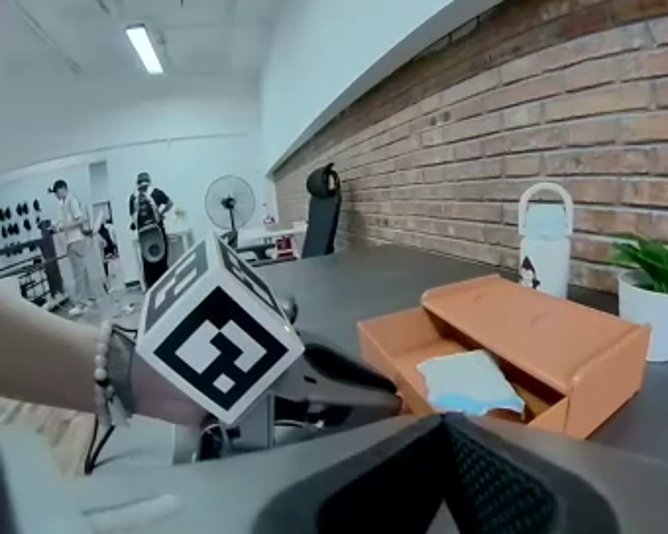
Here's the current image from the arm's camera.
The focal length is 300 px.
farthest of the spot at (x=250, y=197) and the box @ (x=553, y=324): spot at (x=250, y=197)
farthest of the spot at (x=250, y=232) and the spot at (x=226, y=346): spot at (x=250, y=232)
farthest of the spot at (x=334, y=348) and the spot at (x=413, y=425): spot at (x=334, y=348)
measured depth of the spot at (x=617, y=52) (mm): 303
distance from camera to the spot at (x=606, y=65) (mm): 333
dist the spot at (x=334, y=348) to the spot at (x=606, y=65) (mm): 665
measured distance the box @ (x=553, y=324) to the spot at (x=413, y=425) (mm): 250
